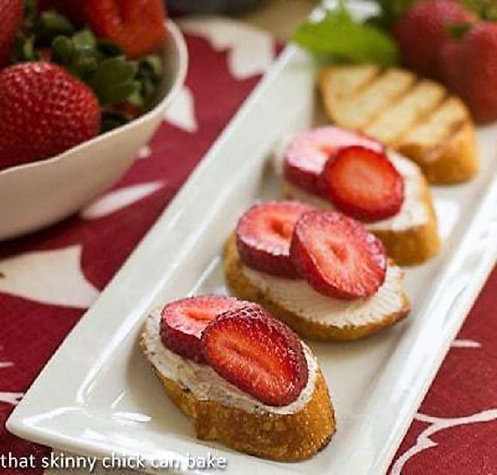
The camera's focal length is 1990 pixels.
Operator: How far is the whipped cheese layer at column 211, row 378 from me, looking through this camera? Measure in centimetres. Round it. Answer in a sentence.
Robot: The distance between the lens and the whipped cheese layer at column 211, row 378 is 66 cm.
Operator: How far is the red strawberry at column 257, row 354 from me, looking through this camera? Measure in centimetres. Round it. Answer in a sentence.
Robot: The distance between the lens and the red strawberry at column 257, row 354 is 66 cm.
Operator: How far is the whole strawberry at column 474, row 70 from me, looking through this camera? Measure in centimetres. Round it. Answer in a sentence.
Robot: The distance between the lens and the whole strawberry at column 474, row 70 is 86 cm.
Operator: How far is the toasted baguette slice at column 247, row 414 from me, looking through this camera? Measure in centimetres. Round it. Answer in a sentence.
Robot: The distance between the lens and the toasted baguette slice at column 247, row 414 is 65 cm.
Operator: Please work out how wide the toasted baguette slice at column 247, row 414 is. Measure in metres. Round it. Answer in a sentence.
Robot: Measured across, the toasted baguette slice at column 247, row 414 comes to 0.04 m.
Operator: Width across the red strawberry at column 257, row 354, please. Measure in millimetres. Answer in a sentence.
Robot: The physical width of the red strawberry at column 257, row 354 comes out to 26 mm.
